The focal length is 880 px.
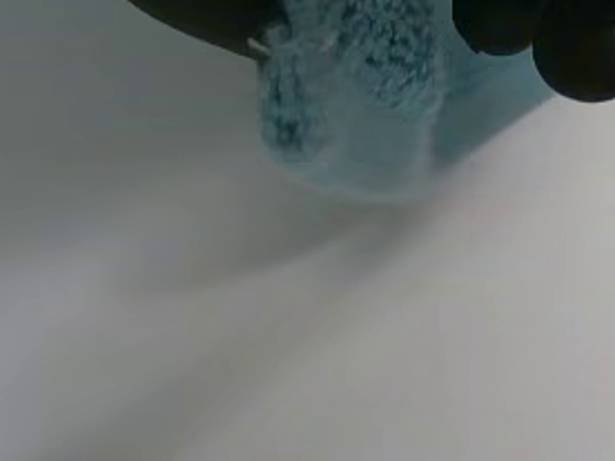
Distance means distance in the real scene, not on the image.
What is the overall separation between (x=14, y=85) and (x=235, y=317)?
7.2 cm

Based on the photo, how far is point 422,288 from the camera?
23.8 cm

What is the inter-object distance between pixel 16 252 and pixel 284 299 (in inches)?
2.40

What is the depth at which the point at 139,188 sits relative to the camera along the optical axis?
8.28 inches

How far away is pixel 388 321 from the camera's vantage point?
9.19 inches

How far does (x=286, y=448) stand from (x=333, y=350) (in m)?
0.025

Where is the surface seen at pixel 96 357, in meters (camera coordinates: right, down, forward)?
(-0.044, 0.027, 0.205)

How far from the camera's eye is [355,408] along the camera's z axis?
228 millimetres

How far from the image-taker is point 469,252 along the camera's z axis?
0.244 metres

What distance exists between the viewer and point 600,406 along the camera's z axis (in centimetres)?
26.1

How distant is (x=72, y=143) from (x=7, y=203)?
0.060 ft

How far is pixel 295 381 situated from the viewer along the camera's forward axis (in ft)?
0.730

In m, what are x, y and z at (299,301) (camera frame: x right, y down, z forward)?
(-0.001, 0.017, 0.224)

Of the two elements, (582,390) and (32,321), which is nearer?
(32,321)

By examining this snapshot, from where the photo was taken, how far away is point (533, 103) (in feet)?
0.833

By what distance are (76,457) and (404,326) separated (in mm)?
83

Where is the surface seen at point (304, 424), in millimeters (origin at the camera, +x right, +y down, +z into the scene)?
(0, 46, 223)

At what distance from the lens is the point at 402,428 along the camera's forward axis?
0.233m

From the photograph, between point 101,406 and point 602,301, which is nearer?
point 101,406

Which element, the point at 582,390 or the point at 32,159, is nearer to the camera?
the point at 32,159
